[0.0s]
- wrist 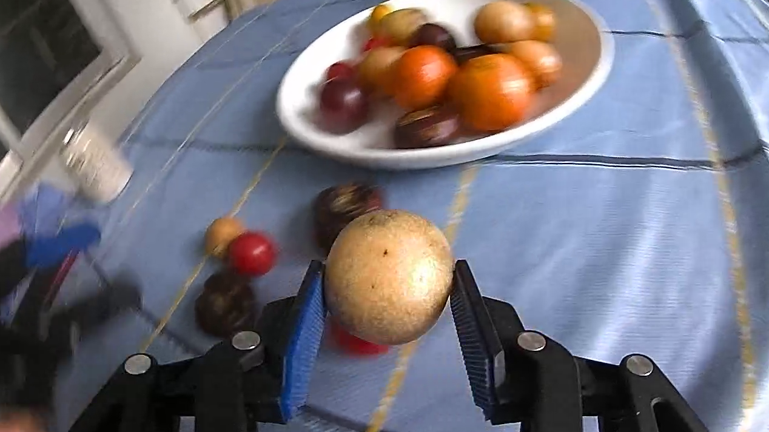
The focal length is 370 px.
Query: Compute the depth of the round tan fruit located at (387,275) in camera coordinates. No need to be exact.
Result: approx. 0.10m
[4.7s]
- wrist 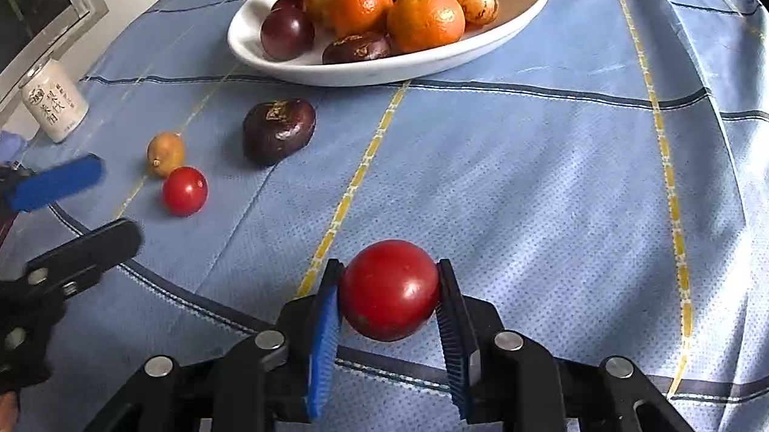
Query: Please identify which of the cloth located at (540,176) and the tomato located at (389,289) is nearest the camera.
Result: the tomato
